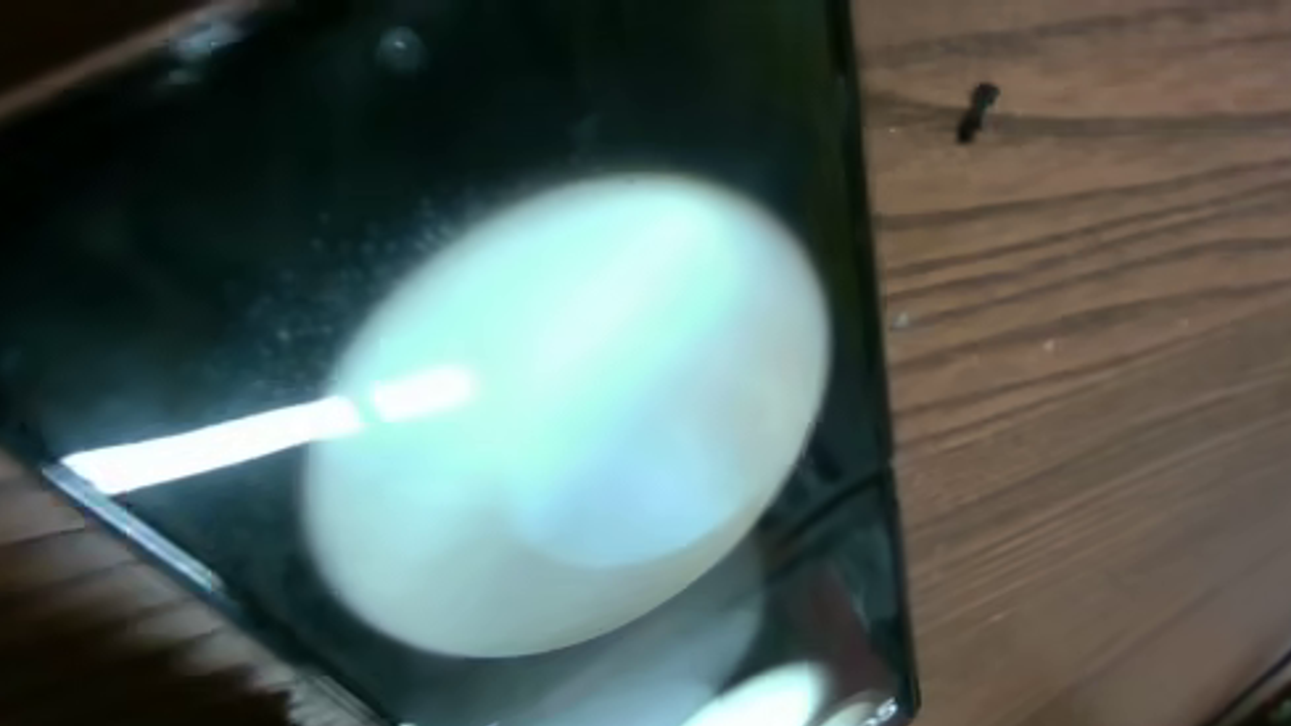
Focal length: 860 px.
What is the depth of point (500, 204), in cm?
6.9
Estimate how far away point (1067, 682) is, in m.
0.250
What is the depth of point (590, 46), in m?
0.066
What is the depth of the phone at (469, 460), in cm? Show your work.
Real span ≈ 8.9 cm
Endpoints: (72, 500), (889, 419)
Span in pixels = √((889 − 72)² + (500 − 419)²) = 821 px
Depth = focal length × real span / span in pixels = 860 × 8.9 / 821 = 9.3 cm
